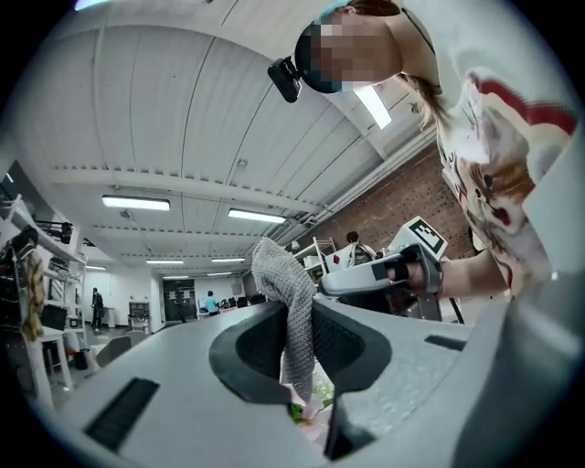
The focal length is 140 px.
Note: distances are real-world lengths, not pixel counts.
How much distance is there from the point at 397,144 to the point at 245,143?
2656mm

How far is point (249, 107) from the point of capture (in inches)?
50.48

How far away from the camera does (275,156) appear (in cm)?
218.9

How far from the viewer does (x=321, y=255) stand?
2924 millimetres

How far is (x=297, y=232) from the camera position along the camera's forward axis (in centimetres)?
360.7

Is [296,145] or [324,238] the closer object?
[296,145]

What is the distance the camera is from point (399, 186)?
7.059 feet

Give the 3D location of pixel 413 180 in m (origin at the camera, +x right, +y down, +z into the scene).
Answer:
(2.159, -0.920, 1.955)

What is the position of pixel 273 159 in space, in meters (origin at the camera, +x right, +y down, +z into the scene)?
(-0.355, -1.255, 2.240)

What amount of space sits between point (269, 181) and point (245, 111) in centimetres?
148.6

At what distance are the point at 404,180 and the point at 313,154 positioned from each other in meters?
1.760

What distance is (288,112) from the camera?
149.1cm

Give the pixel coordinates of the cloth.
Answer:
(300, 315)

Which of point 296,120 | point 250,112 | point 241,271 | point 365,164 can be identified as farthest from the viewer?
point 241,271

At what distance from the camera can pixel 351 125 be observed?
1.844 meters

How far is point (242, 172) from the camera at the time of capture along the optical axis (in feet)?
7.576

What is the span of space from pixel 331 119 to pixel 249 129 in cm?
121.0

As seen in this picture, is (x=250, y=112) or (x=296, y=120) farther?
(x=296, y=120)
